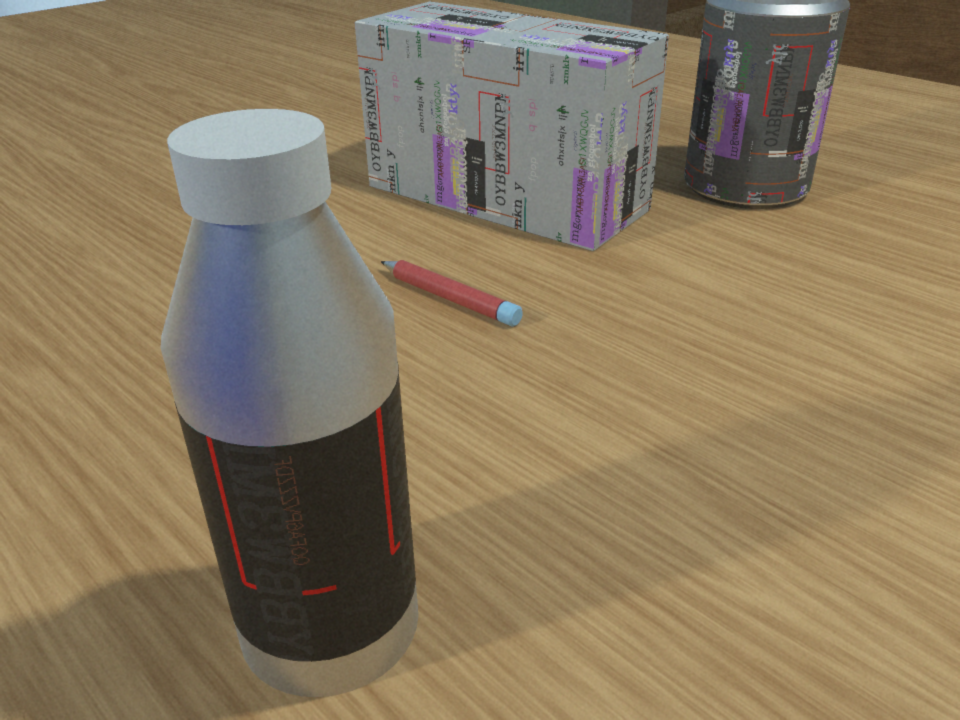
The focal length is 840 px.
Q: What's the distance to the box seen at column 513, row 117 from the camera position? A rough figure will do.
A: 432 mm.
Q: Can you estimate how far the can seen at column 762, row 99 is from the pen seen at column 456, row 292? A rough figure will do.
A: 201 mm.
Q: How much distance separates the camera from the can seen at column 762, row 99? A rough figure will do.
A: 447 mm.
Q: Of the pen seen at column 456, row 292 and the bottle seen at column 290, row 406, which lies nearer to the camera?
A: The bottle.
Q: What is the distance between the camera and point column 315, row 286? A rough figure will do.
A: 169 mm.
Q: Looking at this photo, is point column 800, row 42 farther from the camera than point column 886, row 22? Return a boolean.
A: False
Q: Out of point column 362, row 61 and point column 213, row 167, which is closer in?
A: Point column 213, row 167.
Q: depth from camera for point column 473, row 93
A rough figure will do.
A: 440 mm.
